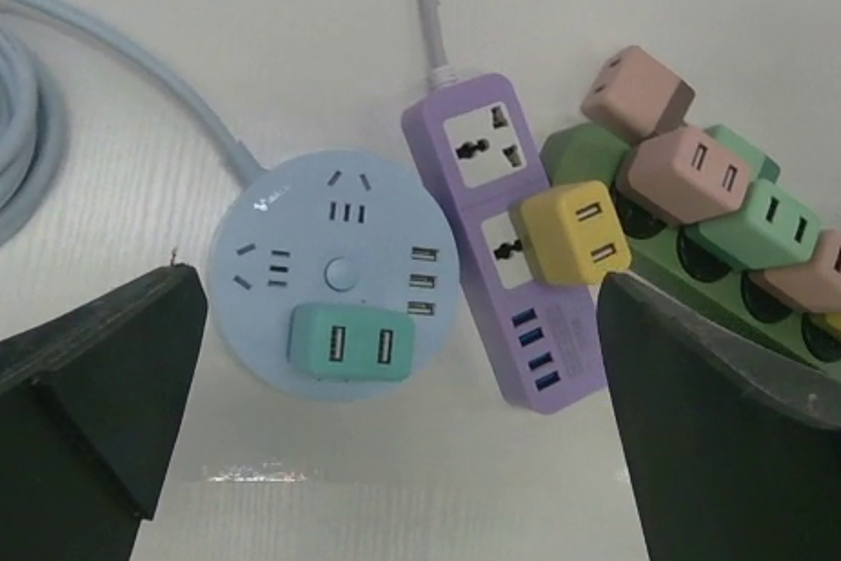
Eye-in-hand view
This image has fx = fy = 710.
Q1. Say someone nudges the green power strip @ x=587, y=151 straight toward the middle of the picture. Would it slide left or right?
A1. left

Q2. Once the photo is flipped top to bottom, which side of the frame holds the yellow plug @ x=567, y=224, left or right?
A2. right

